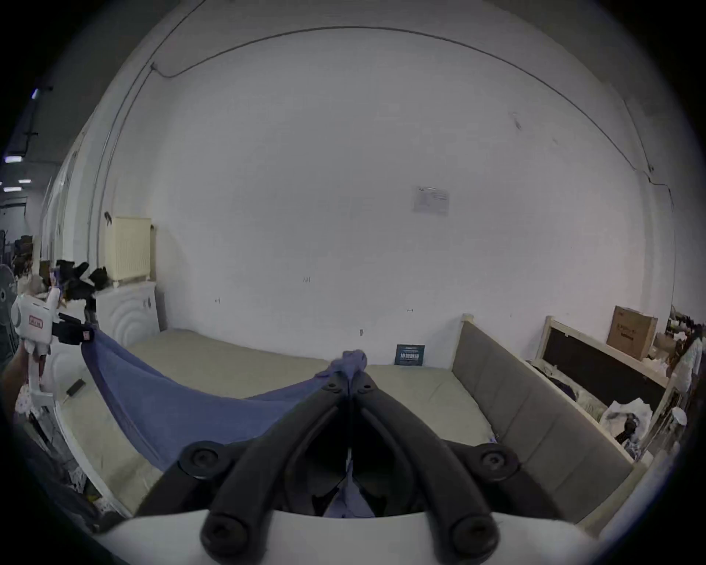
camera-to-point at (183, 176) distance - 110.7 cm
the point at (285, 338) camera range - 122.7 cm
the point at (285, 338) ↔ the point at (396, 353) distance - 69.2 cm
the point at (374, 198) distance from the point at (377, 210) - 7.2 cm
